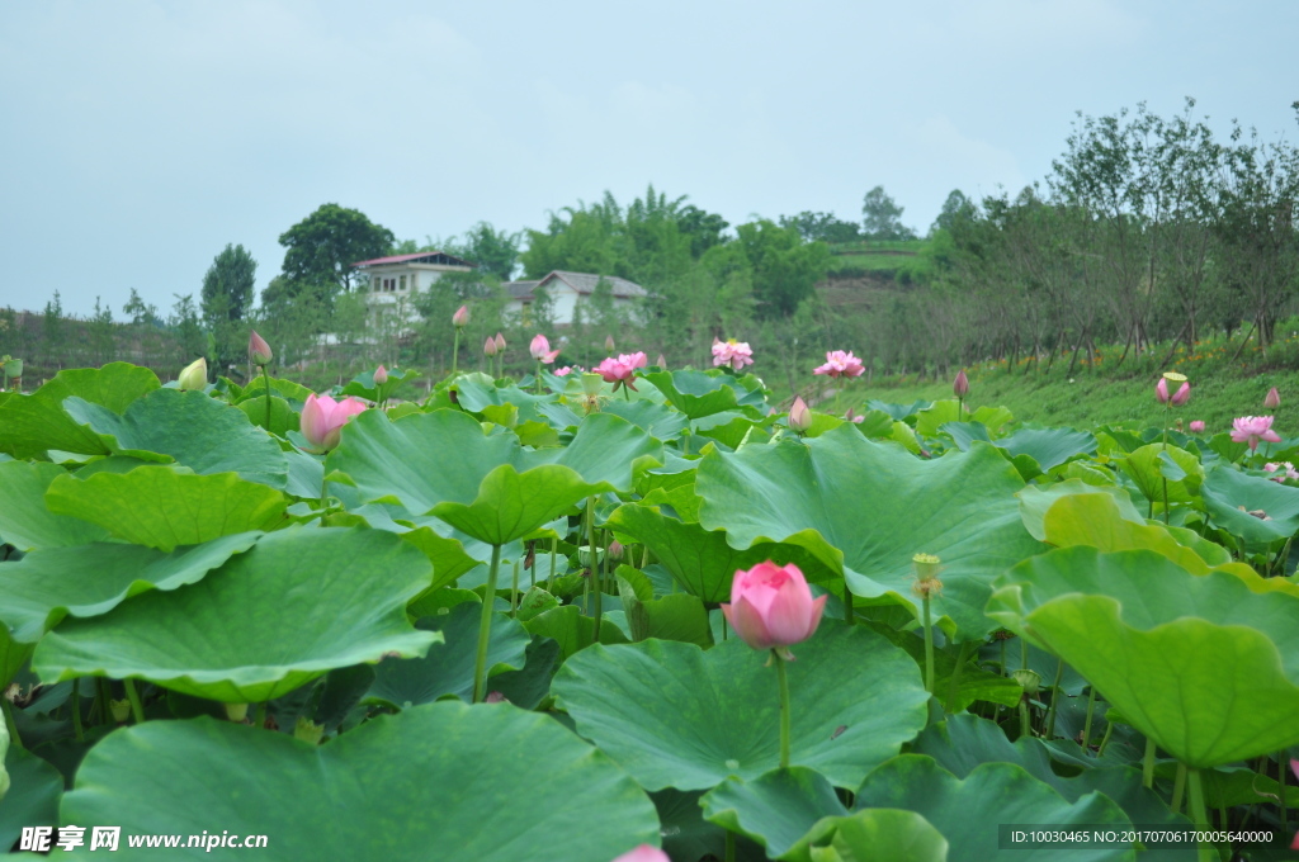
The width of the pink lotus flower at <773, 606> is 10 centimetres.
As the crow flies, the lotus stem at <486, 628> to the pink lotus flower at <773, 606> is 36 centimetres.
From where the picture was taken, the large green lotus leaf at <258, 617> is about 121 centimetres away.
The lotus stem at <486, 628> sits 123 centimetres from the camera.
